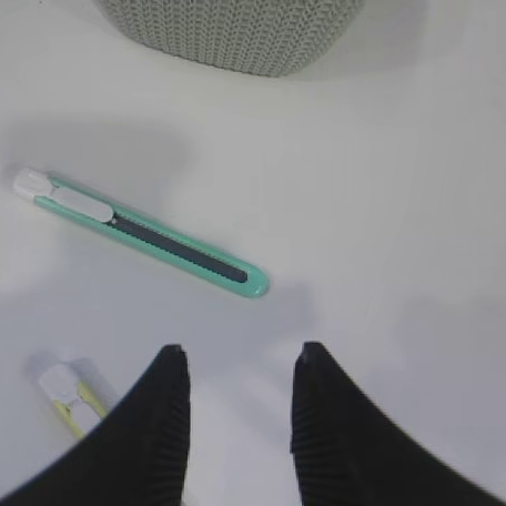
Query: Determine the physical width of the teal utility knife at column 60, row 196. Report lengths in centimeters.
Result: 1.6 centimeters.
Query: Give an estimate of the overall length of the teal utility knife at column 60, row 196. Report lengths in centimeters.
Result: 13.0 centimeters.
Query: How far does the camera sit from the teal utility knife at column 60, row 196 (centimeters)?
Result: 25.6 centimeters.
